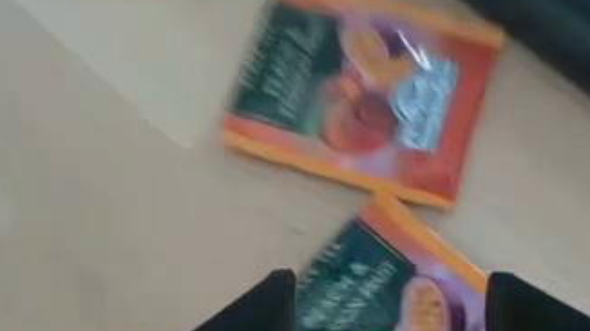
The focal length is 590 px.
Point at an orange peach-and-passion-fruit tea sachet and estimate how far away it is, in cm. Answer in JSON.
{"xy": [366, 71], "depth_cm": 18.4}
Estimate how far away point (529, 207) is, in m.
0.177
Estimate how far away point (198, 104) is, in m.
0.189
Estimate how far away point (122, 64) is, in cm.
19.3
